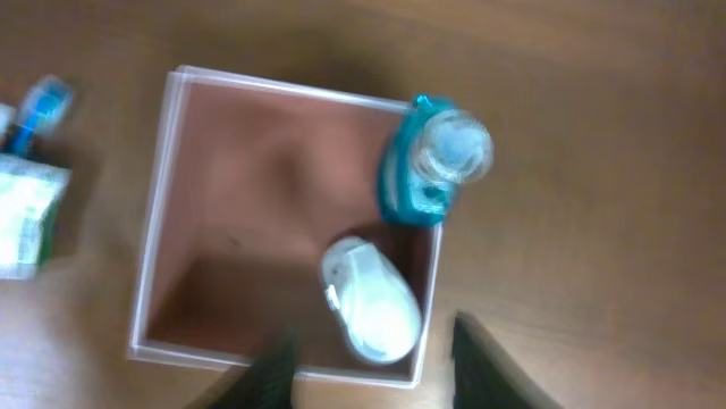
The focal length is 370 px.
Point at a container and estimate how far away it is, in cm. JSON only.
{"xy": [270, 145], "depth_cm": 33.8}
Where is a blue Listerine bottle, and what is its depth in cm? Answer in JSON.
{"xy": [439, 151], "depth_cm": 16.8}
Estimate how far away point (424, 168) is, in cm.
18.0
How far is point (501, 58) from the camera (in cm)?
35.3
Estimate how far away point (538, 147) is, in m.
0.35
